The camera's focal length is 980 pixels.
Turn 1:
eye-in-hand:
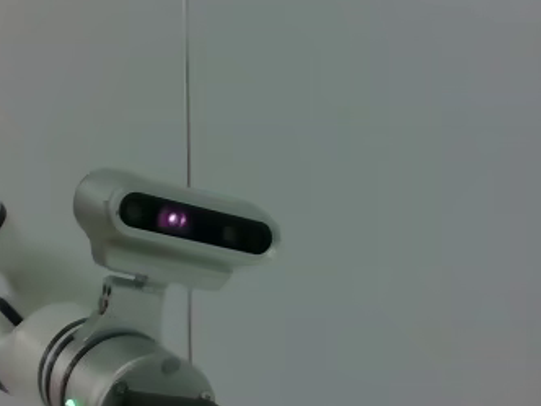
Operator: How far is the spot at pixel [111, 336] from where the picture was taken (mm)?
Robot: The camera is 472 millimetres from the spot at pixel [111, 336].
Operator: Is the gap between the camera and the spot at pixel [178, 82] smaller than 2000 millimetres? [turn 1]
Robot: yes
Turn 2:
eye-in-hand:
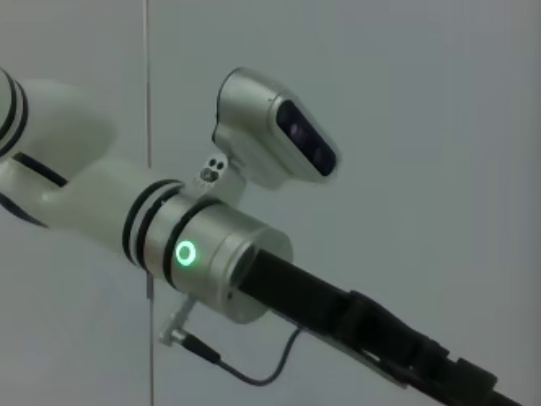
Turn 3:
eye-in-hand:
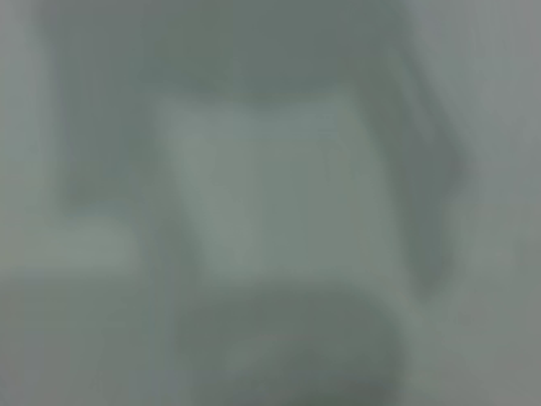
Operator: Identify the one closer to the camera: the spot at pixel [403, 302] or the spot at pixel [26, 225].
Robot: The spot at pixel [26, 225], by the look of it.
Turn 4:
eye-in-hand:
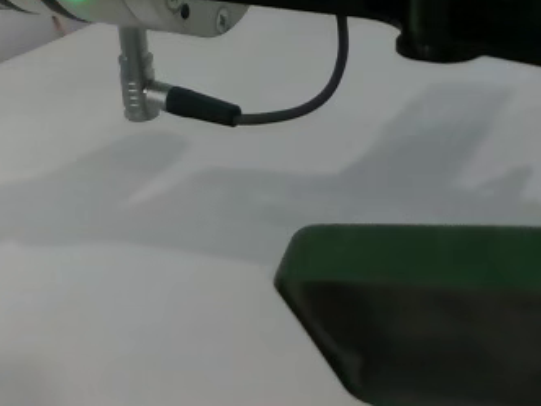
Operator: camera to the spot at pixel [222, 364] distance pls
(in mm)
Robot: It's roughly 379 millimetres from the lens.
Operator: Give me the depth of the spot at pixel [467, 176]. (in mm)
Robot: Looks like 452 millimetres.
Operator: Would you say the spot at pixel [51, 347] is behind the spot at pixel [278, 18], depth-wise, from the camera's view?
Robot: no
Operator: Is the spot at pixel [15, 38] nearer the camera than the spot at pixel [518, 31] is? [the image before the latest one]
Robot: yes
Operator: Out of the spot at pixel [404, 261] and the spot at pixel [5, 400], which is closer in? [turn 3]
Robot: The nearer one is the spot at pixel [5, 400].
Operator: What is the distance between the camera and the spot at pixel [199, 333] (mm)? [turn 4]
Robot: I'd estimate 403 millimetres.
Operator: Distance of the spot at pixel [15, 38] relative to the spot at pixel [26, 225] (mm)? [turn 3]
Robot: Somewhere around 42 millimetres.
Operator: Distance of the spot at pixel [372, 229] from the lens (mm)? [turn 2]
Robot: It's roughly 861 millimetres from the lens.
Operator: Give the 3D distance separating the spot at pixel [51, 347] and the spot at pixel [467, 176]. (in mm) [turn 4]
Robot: Around 201 millimetres.
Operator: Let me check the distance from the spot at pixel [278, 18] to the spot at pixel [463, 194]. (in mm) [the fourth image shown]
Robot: That's roughly 324 millimetres.
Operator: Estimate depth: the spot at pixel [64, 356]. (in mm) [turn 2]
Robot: Depth: 798 millimetres.
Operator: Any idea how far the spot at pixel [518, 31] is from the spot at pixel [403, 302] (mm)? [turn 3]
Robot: It comes to 98 millimetres.
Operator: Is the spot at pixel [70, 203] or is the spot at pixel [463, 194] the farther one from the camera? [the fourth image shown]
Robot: The spot at pixel [70, 203] is further.
